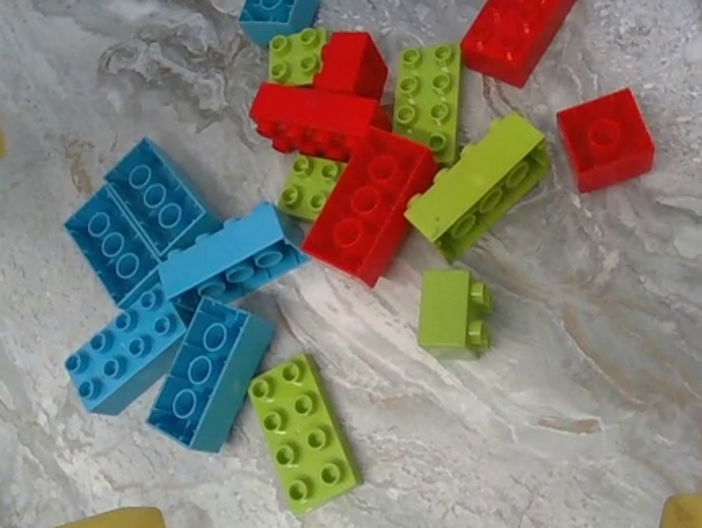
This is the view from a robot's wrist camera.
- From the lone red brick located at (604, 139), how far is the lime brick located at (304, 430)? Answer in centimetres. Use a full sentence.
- The distance from the lone red brick located at (604, 139) to the lime brick located at (304, 430) is 17.7 cm.
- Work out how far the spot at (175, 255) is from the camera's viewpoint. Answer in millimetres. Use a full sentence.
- The z-distance from the camera to the spot at (175, 255) is 304 mm.
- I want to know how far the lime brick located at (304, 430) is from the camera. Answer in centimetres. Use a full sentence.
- The lime brick located at (304, 430) appears at a camera distance of 27.8 cm.
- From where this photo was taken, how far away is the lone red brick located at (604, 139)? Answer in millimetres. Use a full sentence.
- The depth of the lone red brick located at (604, 139) is 257 mm.
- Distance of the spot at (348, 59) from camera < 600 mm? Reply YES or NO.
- YES.
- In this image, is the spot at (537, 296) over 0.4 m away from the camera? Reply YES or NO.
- NO.
